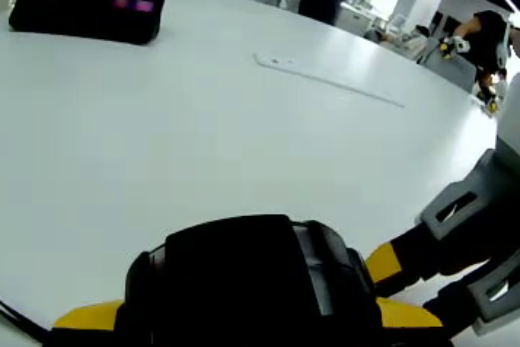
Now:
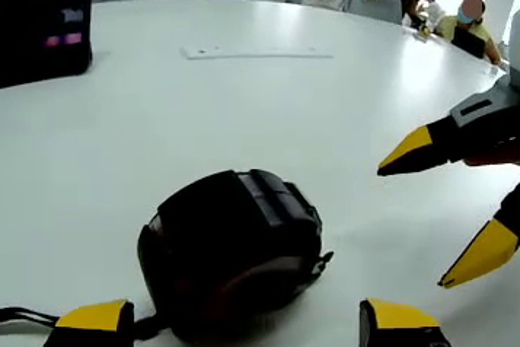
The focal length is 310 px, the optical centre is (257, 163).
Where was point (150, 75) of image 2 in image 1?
[213, 68]
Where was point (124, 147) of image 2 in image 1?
[160, 136]
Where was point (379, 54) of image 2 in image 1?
[443, 117]
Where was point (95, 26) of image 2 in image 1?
[169, 3]
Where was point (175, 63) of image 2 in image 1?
[242, 64]
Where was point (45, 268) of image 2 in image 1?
[26, 241]
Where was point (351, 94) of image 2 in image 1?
[414, 150]
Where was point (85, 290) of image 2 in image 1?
[60, 283]
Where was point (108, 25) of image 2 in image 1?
[183, 6]
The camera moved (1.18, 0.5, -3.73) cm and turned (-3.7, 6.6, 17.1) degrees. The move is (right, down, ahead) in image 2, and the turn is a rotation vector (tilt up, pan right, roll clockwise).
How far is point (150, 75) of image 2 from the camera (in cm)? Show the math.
Match in image 1: (213, 68)
Lens distortion: too large to triangulate
Depth ≈ 41.1 cm
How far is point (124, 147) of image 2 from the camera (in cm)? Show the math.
Match in image 1: (160, 136)
Lens distortion: too large to triangulate
Depth ≈ 27.9 cm
